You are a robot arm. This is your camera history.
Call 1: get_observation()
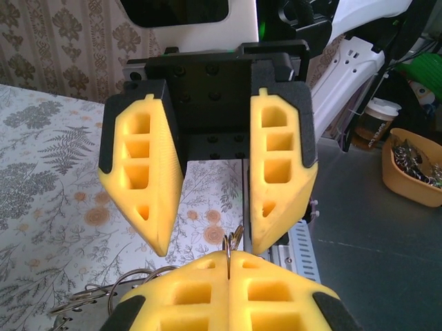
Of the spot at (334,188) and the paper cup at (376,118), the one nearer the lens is the spot at (334,188).
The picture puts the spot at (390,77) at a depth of 110.9 cm.
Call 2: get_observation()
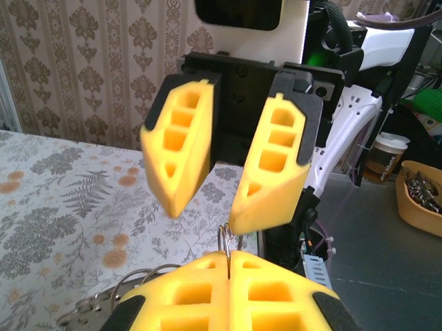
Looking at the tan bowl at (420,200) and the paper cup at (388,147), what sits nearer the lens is the tan bowl.
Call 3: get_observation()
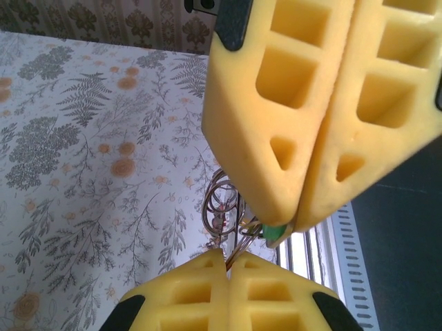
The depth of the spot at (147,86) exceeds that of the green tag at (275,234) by 50.3 cm.
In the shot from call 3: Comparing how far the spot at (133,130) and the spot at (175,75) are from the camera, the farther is the spot at (175,75).
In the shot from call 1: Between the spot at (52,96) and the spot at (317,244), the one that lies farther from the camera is the spot at (52,96).
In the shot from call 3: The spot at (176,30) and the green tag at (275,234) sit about 71.0 cm from each other.
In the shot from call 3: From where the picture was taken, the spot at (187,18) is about 64.2 cm away.
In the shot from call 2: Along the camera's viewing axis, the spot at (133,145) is 81.5 cm out.
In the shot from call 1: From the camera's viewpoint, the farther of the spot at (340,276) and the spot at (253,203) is the spot at (340,276).
